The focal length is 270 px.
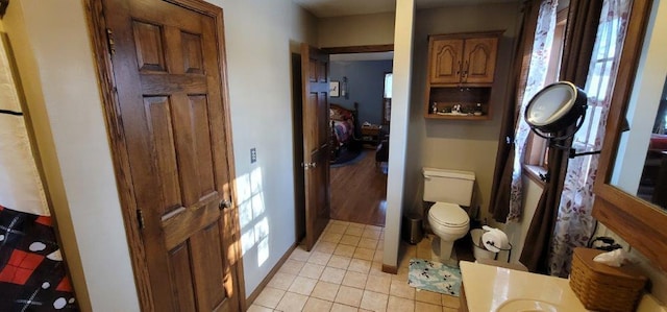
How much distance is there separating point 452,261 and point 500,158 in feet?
3.51

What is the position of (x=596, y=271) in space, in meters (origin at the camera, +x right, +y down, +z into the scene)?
(0.90, 0.39, 0.93)

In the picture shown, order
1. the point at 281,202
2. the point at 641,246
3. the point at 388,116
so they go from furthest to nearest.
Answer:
the point at 388,116 → the point at 281,202 → the point at 641,246

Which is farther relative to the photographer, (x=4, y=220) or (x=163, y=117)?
(x=163, y=117)

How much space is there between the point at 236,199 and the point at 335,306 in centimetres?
111

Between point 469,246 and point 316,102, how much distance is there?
7.10 feet

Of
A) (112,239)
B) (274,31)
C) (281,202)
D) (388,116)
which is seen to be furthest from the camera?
(388,116)

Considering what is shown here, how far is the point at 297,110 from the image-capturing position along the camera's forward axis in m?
2.69

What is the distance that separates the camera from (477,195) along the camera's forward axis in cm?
296

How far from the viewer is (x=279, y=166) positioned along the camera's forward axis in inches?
96.0

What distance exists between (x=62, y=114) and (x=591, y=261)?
1910 millimetres

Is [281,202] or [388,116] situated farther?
[388,116]

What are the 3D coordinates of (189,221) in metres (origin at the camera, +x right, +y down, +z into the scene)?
(-0.78, 0.35, 1.47)

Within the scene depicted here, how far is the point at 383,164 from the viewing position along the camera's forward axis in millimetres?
5855

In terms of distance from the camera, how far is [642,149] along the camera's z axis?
2.82 ft

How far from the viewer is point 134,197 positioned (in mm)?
1153

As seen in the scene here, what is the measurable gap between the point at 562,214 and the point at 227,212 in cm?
194

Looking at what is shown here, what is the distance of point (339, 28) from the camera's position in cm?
294

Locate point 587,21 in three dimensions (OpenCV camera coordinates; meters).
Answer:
(1.22, -0.65, 1.32)

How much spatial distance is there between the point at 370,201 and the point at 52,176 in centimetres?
347

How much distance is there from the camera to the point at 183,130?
4.54ft

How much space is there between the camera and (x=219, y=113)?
1605 millimetres

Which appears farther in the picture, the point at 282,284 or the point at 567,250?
the point at 282,284
